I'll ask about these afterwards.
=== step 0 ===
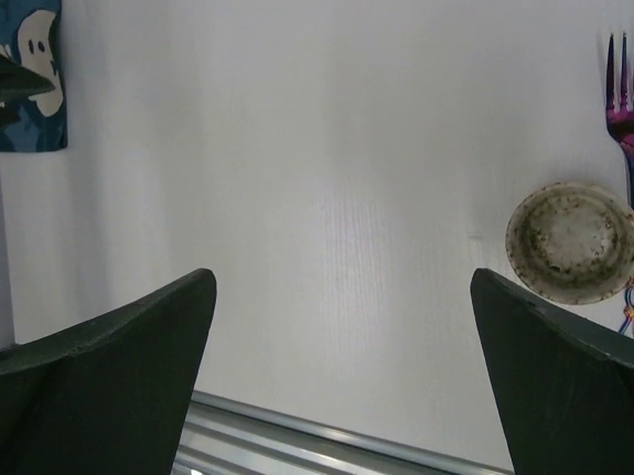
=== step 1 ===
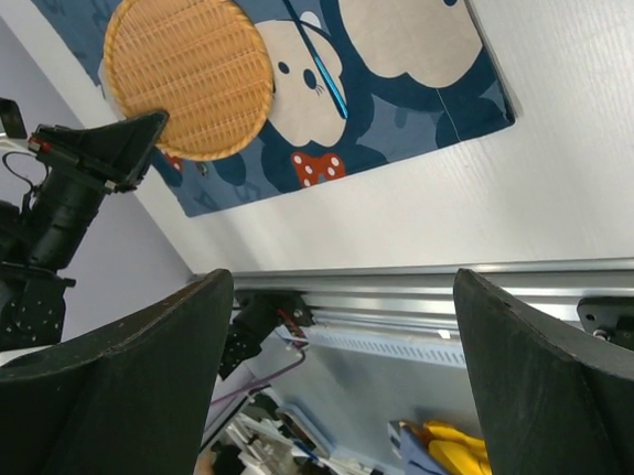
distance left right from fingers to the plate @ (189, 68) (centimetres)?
16.8 centimetres to the left
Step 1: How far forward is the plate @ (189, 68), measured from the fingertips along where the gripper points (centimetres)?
Roughly 32.8 centimetres
